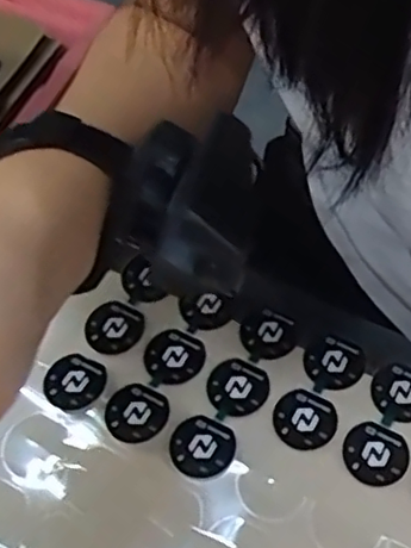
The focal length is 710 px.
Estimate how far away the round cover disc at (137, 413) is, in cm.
27.2
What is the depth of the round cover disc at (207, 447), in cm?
26.4
